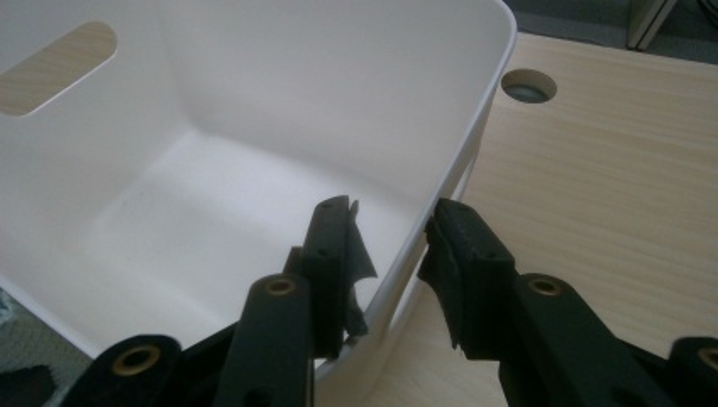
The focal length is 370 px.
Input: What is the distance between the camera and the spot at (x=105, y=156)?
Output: 27.0 centimetres
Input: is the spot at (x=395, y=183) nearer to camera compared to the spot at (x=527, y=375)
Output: no
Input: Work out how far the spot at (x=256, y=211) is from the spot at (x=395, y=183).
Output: 10.4 centimetres
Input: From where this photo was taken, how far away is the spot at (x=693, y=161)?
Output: 27.8 centimetres
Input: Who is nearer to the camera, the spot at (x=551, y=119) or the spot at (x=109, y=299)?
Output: the spot at (x=109, y=299)
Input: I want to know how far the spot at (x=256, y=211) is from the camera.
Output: 27.2 centimetres
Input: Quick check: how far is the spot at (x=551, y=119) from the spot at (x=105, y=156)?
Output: 35.4 centimetres
